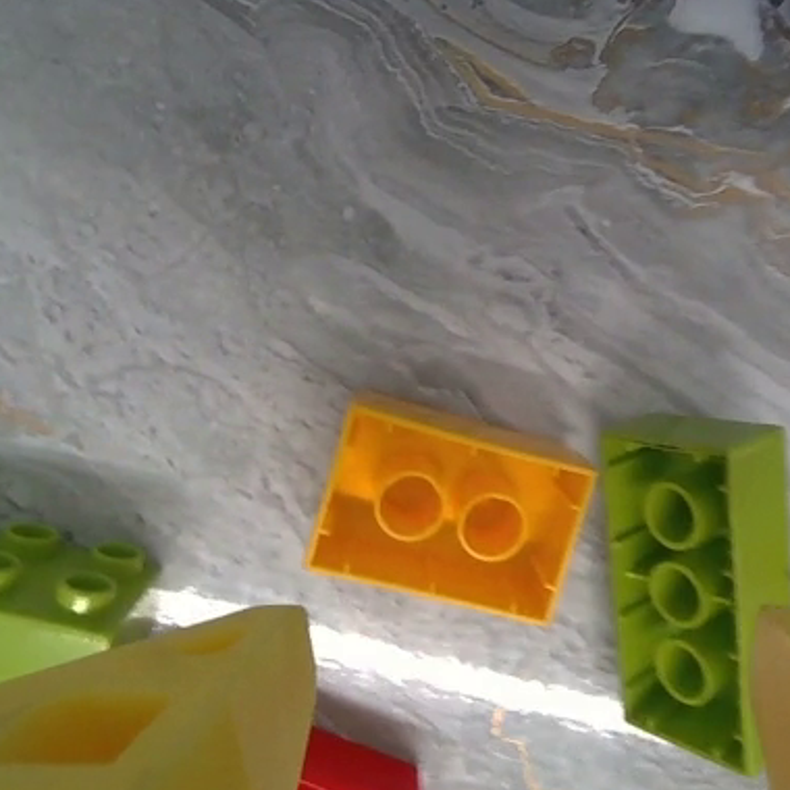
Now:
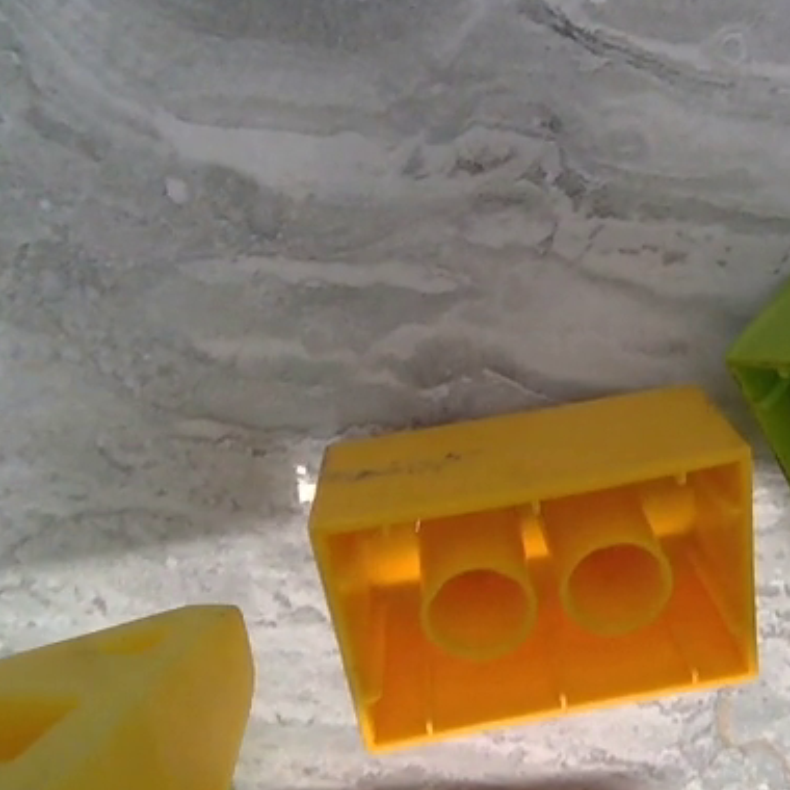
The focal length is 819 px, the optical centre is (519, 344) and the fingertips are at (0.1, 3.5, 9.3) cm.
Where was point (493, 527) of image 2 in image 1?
[441, 460]
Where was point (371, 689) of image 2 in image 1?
[326, 526]
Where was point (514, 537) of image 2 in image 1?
[450, 469]
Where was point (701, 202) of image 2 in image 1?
[616, 351]
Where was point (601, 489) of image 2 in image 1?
[511, 457]
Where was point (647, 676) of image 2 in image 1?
[485, 596]
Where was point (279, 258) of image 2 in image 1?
[381, 274]
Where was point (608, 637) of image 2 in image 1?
[472, 563]
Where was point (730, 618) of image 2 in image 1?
[546, 578]
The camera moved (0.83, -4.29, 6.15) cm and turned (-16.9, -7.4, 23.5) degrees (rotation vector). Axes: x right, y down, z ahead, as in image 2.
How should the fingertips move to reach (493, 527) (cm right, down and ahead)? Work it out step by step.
Same point in image 1: (441, 460)
Lens distortion: small
With the camera's turn undone = (441, 460) rotated by (16.9, 7.4, -23.5) degrees = (548, 223)
Shift in y = 223 - 527 = -304 px
Pixels from centre = 223 - 344 = -121 px
Depth = (focal length * move down - pixels from centre * move ahead) / shift = (819 * (-4.29) - (-121) * 6.15) / (-304) = (-3513.51 - (-744.15)) / (-304) = -2769.36 / (-304) = 9.1 cm
Right of the camera = (x - centre x) * depth / focal length = (493 - 519) * 9.1 / 819 = -0.3 cm
Down from the camera = (y - centre y) * depth / focal length = (527 - 344) * 9.1 / 819 = 2.0 cm
Offset = (right, down, depth) - fingertips = (-0.3, 2.0, 9.1) - (0.1, 3.5, 9.3) = (-0.4, -1.5, -0.2) cm
Between the fingers? maybe
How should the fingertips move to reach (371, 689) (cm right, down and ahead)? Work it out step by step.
Same point in image 1: (326, 526)
Lens distortion: small
With the camera's turn undone = (326, 526) rotated by (16.9, 7.4, -23.5) degrees = (473, 324)
Shift in y = 324 - 689 = -365 px
Pixels from centre = 324 - 344 = -20 px
Depth = (focal length * move down - pixels from centre * move ahead) / shift = (819 * (-4.29) - (-20) * 6.15) / (-365) = (-3513.51 - (-123)) / (-365) = -3390.51 / (-365) = 9.3 cm
Right of the camera = (x - centre x) * depth / focal length = (371 - 519) * 9.3 / 819 = -1.7 cm
Down from the camera = (y - centre y) * depth / focal length = (689 - 344) * 9.3 / 819 = 3.9 cm
Offset = (right, down, depth) - fingertips = (-1.7, 3.9, 9.3) - (0.1, 3.5, 9.3) = (-1.8, 0.4, 0.0) cm
Between the fingers? yes
